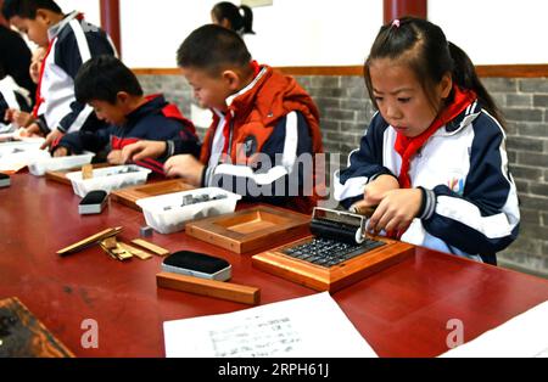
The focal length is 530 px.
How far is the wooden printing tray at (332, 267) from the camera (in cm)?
93.3
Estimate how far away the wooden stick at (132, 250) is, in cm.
108.0
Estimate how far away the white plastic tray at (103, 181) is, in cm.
163.4
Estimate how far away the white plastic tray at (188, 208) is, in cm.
125.9
